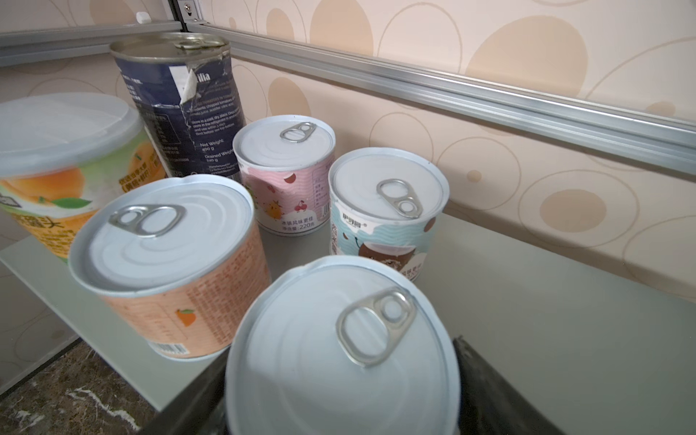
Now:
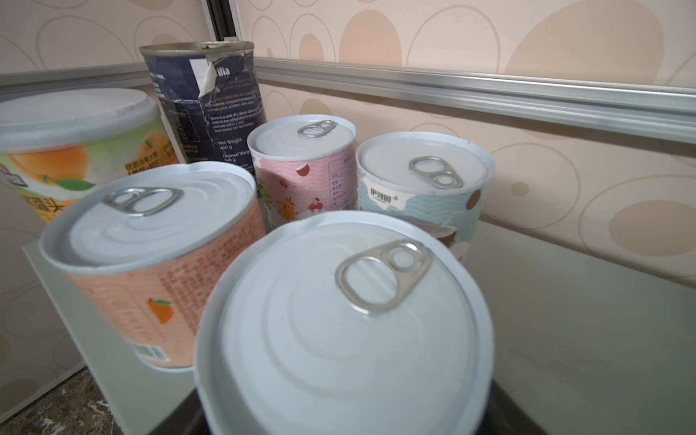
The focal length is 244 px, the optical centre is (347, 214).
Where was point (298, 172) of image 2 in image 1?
[285, 180]
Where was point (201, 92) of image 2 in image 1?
[183, 99]
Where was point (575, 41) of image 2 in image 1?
[523, 52]
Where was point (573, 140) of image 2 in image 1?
[517, 137]
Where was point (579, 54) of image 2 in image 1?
[525, 63]
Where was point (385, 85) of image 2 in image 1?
[358, 75]
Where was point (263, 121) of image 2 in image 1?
[243, 121]
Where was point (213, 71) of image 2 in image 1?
[194, 78]
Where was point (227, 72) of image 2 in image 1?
[208, 77]
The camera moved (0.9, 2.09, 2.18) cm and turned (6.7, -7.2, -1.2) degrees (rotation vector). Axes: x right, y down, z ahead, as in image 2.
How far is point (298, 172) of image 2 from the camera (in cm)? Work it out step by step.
Same point in image 1: (285, 180)
Lens distortion: small
With the camera's turn undone = (285, 180) rotated by (-6.7, 7.2, 1.2) degrees = (318, 208)
Shift in y = 208 − 172 = 36 px
Pixels from centre = 208 − 214 = -6 px
Depth = (focal length × move down − pixels from centre × move ahead) / shift = (244 × 2.09 − (-6) × 2.18) / 36 = (509.96 − (-13.08)) / 36 = 523.04 / 36 = 14.5 cm
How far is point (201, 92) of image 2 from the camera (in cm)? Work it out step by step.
Same point in image 1: (183, 99)
Lens distortion: small, but non-square pixels can throw off triangulation
Depth ≈ 15.9 cm
